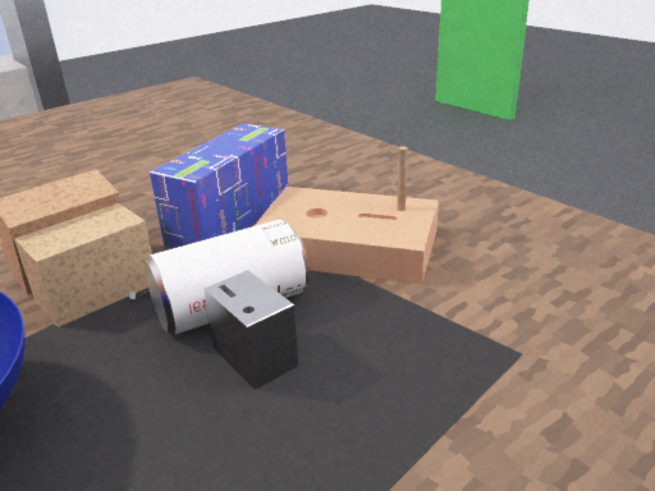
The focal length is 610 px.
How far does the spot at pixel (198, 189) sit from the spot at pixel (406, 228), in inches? 7.7
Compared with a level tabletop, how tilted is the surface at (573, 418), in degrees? 0
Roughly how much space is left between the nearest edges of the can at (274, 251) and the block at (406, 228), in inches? 0.3
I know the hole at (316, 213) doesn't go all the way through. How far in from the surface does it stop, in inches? 0.3
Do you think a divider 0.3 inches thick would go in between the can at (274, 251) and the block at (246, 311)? no
